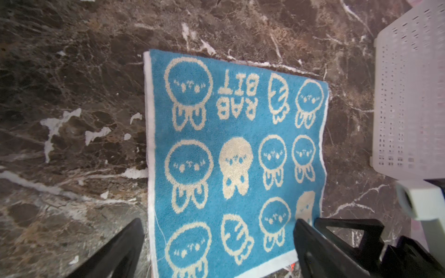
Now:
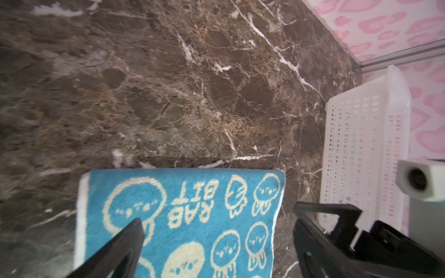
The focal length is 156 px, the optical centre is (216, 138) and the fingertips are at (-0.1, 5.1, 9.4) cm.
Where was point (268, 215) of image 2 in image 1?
[313, 130]
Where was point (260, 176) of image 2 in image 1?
[300, 79]
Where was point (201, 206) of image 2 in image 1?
[246, 102]
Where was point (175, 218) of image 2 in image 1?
[223, 109]
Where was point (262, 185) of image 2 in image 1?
[304, 90]
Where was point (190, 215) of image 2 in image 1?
[236, 109]
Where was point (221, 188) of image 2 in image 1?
[262, 85]
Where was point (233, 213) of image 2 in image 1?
[276, 119]
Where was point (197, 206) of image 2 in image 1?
[241, 101]
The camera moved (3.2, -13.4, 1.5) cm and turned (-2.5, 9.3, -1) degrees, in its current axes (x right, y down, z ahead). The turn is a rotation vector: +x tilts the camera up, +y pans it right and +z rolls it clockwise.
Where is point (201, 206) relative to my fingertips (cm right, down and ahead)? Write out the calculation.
Match in image 1: (246, 102)
Lens distortion: small
Without the rotation = (246, 102) rotated by (2.5, -9.3, 1) degrees = (221, 96)
Parallax in y = 96 - 206 = -110 px
Pixels from centre = 96 - 138 = -42 px
Depth = (focal length × move down - pixels from centre × move ahead) / parallax = (156 × (-13.4) - (-42) × 1.5) / (-110) = (-2090.4 - (-63)) / (-110) = -2027.4 / (-110) = 18.4 cm
Right of the camera ≈ -1.8 cm
Down from the camera ≈ 7.5 cm
From the fingertips = (right, down, depth) - fingertips = (-1.8, 7.5, 18.4) - (-0.1, 5.1, 9.4) = (-1.7, 2.4, 9.0) cm
Would closing now pinch that exact spot? no
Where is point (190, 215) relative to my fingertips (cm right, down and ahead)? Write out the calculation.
Match in image 1: (236, 109)
Lens distortion: small
Without the rotation = (236, 109) rotated by (2.5, -9.3, 1) degrees = (211, 102)
Parallax in y = 102 - 215 = -113 px
Pixels from centre = 102 - 138 = -36 px
Depth = (focal length × move down - pixels from centre × move ahead) / parallax = (156 × (-13.4) - (-36) × 1.5) / (-113) = (-2090.4 - (-54)) / (-113) = -2036.4 / (-113) = 18.0 cm
Right of the camera ≈ -3.0 cm
Down from the camera ≈ 8.3 cm
From the fingertips = (right, down, depth) - fingertips = (-3.0, 8.3, 18.0) - (-0.1, 5.1, 9.4) = (-2.9, 3.2, 8.6) cm
Would closing now pinch that exact spot? no
